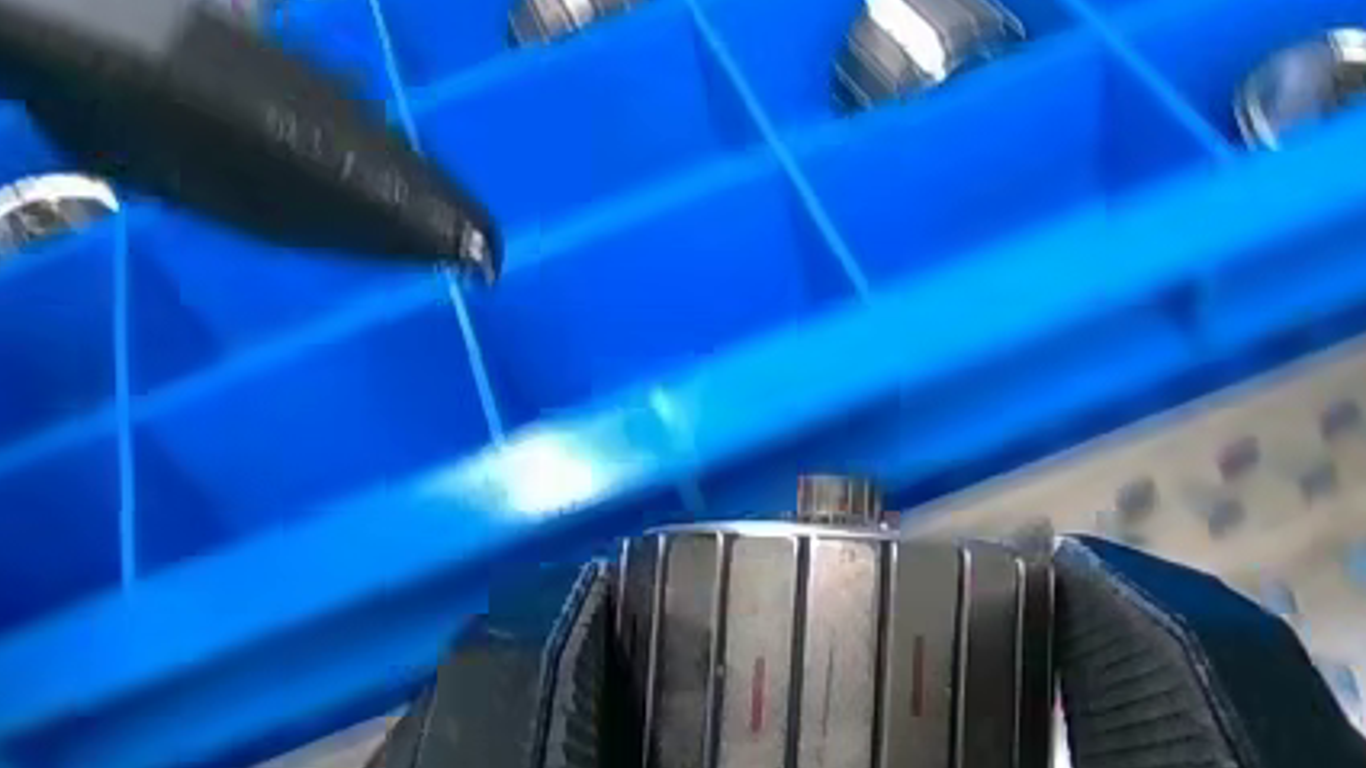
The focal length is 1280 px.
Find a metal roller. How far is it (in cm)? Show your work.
Pixel: (840, 676)
Endpoints: (631, 667), (1052, 679)
Size in the image = sqrt((1052 - 631)^2 + (679 - 667)^2) = 421 px
Real size: about 3.3 cm
Depth = focal length * real size / size in the image = 1280 * 3.3 / 421 = 10.0 cm
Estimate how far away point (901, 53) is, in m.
0.226
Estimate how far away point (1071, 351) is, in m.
0.183
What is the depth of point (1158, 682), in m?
0.081
